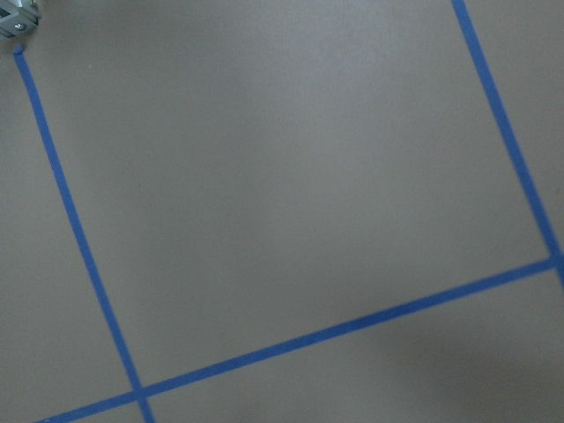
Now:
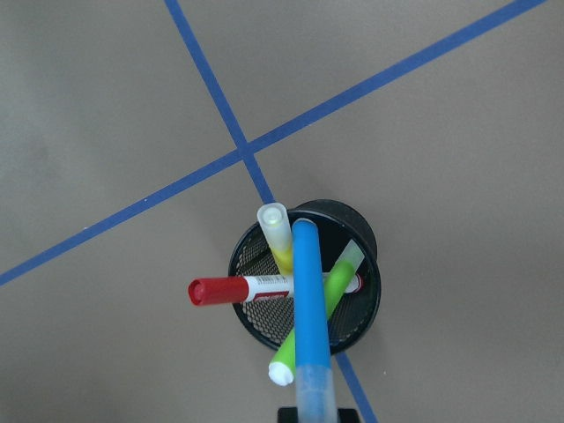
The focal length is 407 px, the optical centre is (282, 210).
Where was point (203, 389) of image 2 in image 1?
out of view
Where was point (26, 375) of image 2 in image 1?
out of view
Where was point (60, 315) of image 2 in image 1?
out of view
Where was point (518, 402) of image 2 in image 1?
out of view
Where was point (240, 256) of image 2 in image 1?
out of view
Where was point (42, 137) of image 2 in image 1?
out of view
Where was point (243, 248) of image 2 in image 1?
out of view
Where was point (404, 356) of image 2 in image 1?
out of view
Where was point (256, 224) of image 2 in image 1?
out of view
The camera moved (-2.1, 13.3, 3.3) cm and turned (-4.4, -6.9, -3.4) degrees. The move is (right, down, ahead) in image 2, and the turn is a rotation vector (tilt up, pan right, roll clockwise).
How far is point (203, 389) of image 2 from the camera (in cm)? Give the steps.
Same point in image 1: out of view, so can't triangulate
Depth ≈ 38.2 cm
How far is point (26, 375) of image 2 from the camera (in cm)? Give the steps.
Same point in image 1: out of view, so can't triangulate
Depth ≈ 43.5 cm
